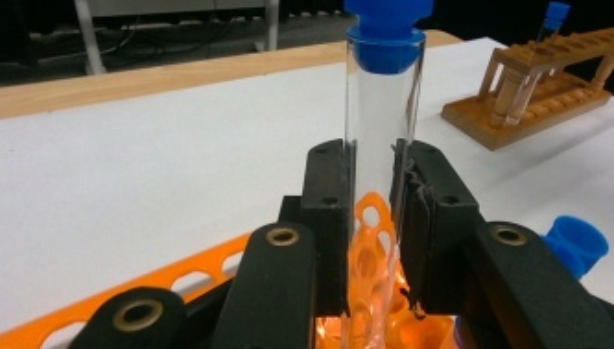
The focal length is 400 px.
The distance between the camera and the spot at pixel (496, 325) comes out to 2.7 inches.
Looking through the camera, the spot at pixel (183, 58) is about 72.7 inches away.
The estimated depth of the spot at pixel (69, 170) from the camera is 11.5 inches.
The scene depth at the spot at pixel (570, 204) is 12.3 inches.
The spot at pixel (115, 178) appears at a camera distance of 11.4 inches.
The spot at pixel (441, 85) appears at a camera distance of 18.2 inches.
